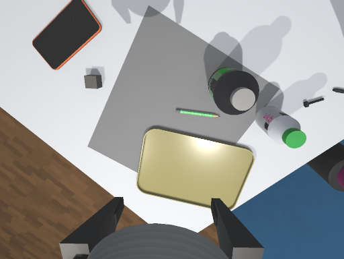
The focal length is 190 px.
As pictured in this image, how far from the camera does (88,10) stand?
0.35 metres

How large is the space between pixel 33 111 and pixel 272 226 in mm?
804

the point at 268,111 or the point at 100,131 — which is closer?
the point at 268,111

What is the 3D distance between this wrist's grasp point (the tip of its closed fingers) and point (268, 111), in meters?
0.31

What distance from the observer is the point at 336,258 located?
47.5 cm

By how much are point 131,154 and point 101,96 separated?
15.1 centimetres

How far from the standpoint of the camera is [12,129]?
1.26 metres

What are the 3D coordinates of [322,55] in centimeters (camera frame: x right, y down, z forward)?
(28.0, -13.8, 35.0)

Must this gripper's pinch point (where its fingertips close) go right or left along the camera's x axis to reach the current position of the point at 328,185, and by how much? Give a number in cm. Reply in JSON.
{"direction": "right", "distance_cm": 51.3}

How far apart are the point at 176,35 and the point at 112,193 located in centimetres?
41.8

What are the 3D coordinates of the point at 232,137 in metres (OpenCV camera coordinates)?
(0.137, 0.019, 0.424)

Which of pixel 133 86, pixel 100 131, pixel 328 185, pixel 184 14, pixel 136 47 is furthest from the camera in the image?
pixel 328 185

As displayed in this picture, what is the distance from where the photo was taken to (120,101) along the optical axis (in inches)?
16.40

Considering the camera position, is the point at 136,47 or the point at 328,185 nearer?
the point at 136,47

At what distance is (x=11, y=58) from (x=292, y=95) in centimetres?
59.1

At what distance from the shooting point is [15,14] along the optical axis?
0.37m

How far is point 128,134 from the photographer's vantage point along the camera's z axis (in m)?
0.44

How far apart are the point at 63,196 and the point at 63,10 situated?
144.1cm

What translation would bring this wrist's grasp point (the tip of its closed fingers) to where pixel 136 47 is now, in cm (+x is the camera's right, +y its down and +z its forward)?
(-6.7, -21.8, 22.8)

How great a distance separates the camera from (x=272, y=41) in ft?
1.15

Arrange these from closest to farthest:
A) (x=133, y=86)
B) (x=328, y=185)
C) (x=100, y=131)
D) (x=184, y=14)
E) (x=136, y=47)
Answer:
1. (x=184, y=14)
2. (x=136, y=47)
3. (x=133, y=86)
4. (x=100, y=131)
5. (x=328, y=185)

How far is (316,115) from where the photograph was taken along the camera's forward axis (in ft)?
1.28

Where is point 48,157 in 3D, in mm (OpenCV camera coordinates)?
(-863, 194, 1315)

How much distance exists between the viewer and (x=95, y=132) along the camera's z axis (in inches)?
17.73

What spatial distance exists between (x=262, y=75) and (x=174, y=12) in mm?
207
